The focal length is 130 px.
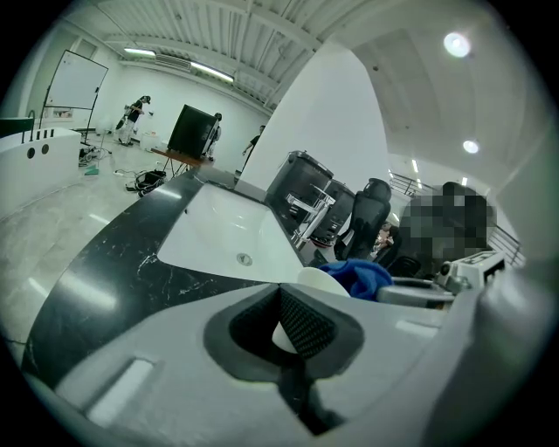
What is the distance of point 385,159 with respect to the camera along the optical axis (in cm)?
279.2

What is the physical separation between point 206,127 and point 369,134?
10.145 ft

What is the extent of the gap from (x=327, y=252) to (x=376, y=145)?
2.813 metres

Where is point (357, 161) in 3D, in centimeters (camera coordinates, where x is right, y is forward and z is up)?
(159.2, 232.6, 121.7)

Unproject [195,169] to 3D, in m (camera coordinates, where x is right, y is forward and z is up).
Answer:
(-0.370, 0.500, 0.227)

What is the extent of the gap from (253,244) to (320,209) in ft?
0.958

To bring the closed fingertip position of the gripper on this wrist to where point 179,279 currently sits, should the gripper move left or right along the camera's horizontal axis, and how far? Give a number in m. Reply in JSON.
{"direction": "left", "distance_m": 0.127}

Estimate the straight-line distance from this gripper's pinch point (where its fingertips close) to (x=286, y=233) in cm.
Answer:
34.0

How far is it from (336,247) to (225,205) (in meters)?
1.177

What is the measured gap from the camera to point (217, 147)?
3.538 metres

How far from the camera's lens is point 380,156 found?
264.1cm

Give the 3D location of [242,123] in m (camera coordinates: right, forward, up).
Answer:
(-1.177, 3.530, 3.109)

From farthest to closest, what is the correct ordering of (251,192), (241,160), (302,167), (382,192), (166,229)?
(241,160), (302,167), (382,192), (251,192), (166,229)

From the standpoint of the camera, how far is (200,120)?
103.7cm

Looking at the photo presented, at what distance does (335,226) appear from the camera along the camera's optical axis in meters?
2.112

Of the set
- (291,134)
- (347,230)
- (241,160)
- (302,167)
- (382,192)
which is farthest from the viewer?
(241,160)

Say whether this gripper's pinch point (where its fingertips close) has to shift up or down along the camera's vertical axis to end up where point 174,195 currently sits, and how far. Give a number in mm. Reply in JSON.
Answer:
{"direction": "up", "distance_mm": 120}

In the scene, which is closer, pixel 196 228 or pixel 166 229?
pixel 166 229

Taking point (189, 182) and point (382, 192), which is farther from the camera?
point (382, 192)

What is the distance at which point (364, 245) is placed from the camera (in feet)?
3.513

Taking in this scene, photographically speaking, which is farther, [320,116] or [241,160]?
[241,160]

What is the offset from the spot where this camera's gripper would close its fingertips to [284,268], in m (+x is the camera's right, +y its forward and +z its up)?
(0.006, 0.257, -0.083)

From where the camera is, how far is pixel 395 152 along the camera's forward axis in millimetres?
3193

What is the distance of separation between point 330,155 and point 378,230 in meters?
1.579

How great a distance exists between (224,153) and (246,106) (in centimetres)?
172.0

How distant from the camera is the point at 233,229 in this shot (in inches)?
20.11

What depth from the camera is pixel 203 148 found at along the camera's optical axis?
3.936 feet
